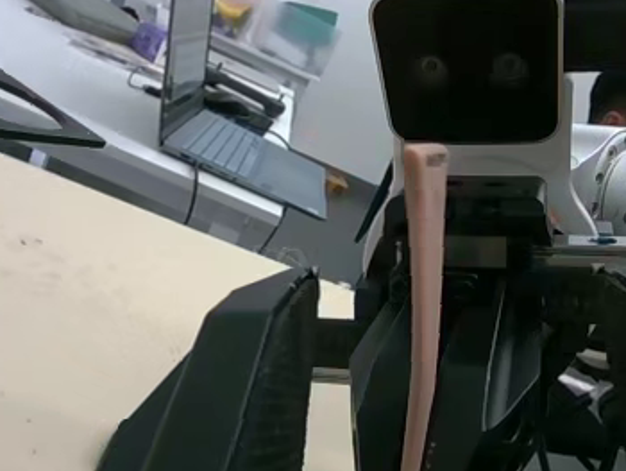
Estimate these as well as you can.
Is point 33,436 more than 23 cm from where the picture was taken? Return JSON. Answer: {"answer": true}
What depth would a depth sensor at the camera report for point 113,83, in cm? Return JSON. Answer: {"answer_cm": 101.4}
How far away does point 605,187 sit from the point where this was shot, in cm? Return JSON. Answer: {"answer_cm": 21.5}
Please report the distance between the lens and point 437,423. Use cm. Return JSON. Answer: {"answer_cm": 10.4}
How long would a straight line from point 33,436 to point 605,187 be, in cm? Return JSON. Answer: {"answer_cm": 26.4}
